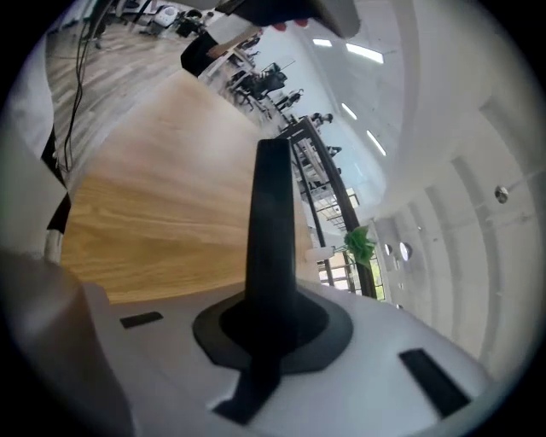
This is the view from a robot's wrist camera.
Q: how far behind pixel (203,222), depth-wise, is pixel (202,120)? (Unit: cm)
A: About 6.2 centimeters
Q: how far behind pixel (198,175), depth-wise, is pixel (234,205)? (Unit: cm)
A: About 6.7 centimeters
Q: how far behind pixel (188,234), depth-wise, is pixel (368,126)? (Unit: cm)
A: About 377.0 centimeters
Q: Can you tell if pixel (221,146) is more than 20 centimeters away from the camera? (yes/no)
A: Yes
